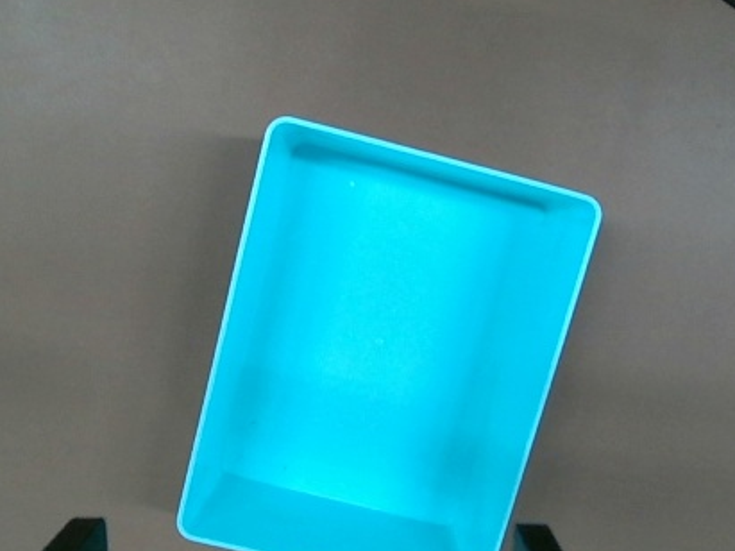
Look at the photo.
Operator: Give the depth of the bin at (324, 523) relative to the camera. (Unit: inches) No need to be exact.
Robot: 23in
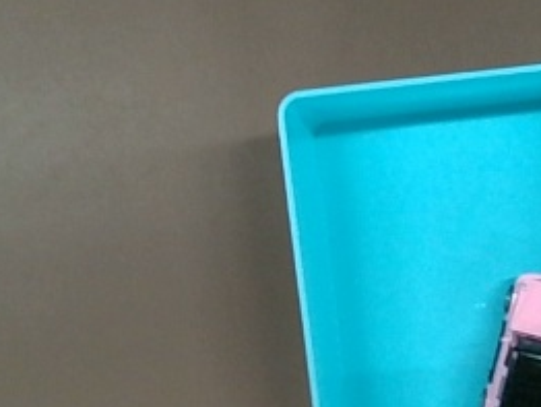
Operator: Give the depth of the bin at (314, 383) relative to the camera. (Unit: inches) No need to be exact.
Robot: 20in
